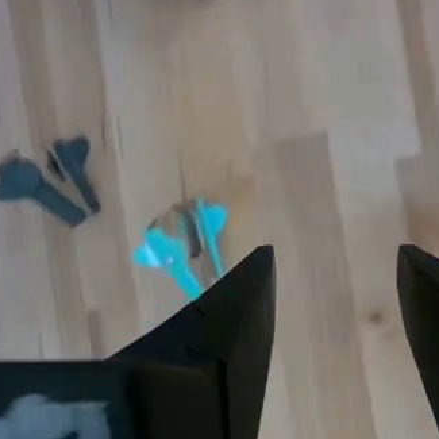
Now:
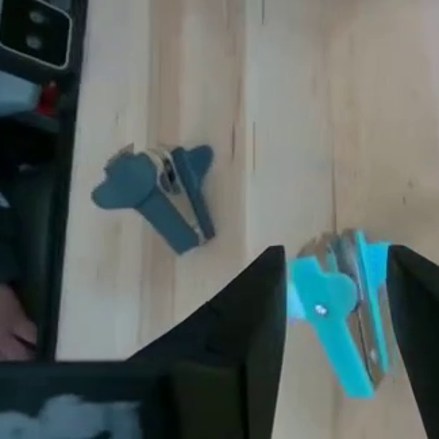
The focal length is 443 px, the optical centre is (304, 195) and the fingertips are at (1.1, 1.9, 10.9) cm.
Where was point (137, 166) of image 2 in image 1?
[24, 168]
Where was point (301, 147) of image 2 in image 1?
[155, 137]
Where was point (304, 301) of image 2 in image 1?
[157, 255]
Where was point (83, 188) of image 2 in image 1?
out of view
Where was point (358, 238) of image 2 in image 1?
[198, 204]
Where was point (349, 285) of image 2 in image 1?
[189, 240]
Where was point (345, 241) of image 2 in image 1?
[190, 208]
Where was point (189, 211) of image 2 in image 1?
[76, 193]
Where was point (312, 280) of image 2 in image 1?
[163, 243]
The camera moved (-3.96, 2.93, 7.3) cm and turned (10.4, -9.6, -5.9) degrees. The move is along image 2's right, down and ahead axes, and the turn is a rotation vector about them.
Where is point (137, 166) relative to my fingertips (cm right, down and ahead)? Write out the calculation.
In image 1: (24, 168)
Lens distortion: small
Without the rotation = (24, 168) rotated by (-10.4, 9.6, 5.9) degrees = (119, 225)
Disparity in y = 225 − 166 = 59 px
Pixels from centre = 225 − 195 = 30 px
Depth = (focal length × move down − pixels from centre × move ahead) / disparity = (443 × 2.93 − 30 × 7.3) / 59 = (1297.99 − 219) / 59 = 1078.99 / 59 = 18.3 cm
Right of the camera = (x − centre x) × depth / focal length = (137 − 304) × 18.3 / 443 = -6.9 cm
Down from the camera = (y − centre y) × depth / focal length = (166 − 195) × 18.3 / 443 = -1.2 cm
From the fingertips = (right, down, depth) − fingertips = (-6.9, -1.2, 18.3) − (1.1, 1.9, 10.9) = (-8.0, -3.1, 7.4) cm
Between the fingers? no
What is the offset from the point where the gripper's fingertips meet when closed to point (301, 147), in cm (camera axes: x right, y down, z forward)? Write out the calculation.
In image 1: (155, 137)
Lens distortion: small
Without the rotation = (155, 137) rotated by (-10.4, 9.6, 5.9) degrees = (237, 208)
Disparity in x = 237 − 301 = -64 px
Pixels from centre = 237 − 304 = -67 px
Depth = (focal length × move right − pixels from centre × move ahead) / disparity = (443 × (-3.96) − (-67) × 7.3) / (-64) = (-1754.28 − (-489.1)) / (-64) = -1265.18 / (-64) = 19.8 cm
Right of the camera = (x − centre x) × depth / focal length = (301 − 304) × 19.8 / 443 = -0.1 cm
Down from the camera = (y − centre y) × depth / focal length = (147 − 195) × 19.8 / 443 = -2.1 cm
From the fingertips = (right, down, depth) − fingertips = (-0.1, -2.1, 19.8) − (1.1, 1.9, 10.9) = (-1.2, -4.0, 8.9) cm
Between the fingers? no
